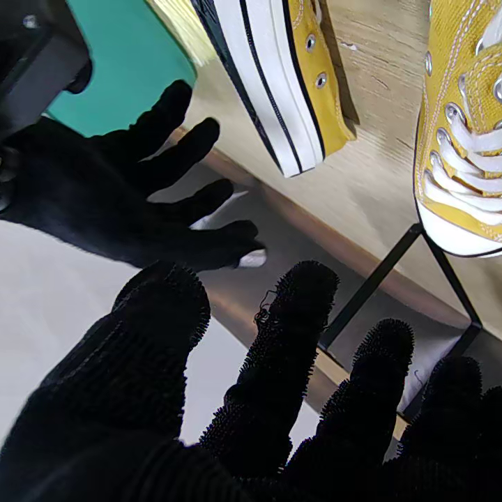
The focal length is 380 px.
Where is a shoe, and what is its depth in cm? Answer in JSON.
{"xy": [265, 33], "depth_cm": 19.4}
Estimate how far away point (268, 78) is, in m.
0.21
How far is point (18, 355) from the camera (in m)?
0.59
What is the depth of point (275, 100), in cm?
22.9
